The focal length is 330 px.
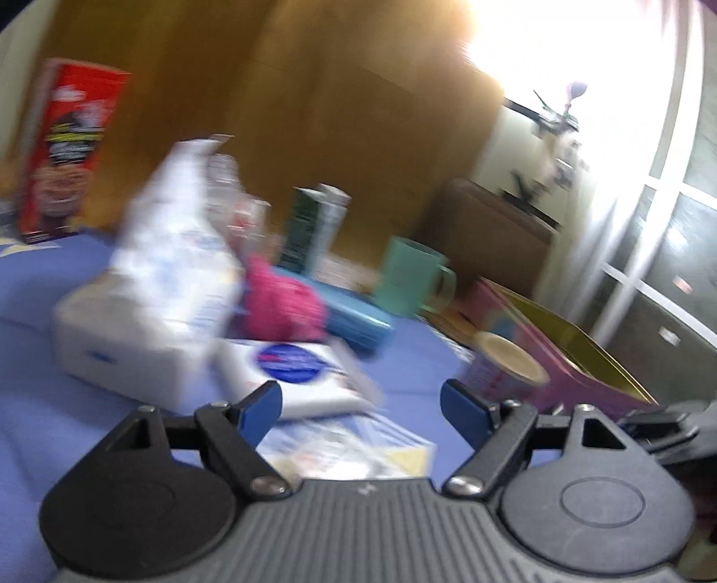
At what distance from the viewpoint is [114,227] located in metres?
0.319

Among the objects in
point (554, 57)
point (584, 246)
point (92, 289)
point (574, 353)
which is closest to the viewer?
point (92, 289)

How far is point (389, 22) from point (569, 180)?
0.428 meters

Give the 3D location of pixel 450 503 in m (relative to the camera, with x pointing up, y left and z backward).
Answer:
(-0.037, -0.016, -0.053)

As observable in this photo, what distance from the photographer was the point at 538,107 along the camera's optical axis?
19.18 inches

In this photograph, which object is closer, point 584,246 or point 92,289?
point 92,289

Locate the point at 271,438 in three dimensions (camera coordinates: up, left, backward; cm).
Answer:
(-7.6, 5.4, -17.2)

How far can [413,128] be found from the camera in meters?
0.443

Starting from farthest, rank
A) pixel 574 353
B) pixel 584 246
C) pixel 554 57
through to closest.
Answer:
pixel 584 246 > pixel 574 353 > pixel 554 57

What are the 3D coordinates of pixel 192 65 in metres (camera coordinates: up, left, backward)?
(0.305, 0.222, -0.294)

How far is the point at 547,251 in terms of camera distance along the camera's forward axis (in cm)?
63.9

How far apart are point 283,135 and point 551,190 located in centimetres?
50.6

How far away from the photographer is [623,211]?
629 mm

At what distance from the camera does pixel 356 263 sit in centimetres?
52.0

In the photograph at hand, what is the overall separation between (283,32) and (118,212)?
325mm

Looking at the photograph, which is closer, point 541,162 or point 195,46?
point 195,46

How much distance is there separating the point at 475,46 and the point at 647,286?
23.67 inches

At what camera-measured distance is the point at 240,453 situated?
0.068 m

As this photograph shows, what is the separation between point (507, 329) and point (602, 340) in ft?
1.261

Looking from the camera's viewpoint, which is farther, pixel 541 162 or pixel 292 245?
pixel 541 162

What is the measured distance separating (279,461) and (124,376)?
0.096 meters

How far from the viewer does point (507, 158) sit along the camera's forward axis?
1.727ft

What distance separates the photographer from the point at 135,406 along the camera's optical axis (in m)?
0.142
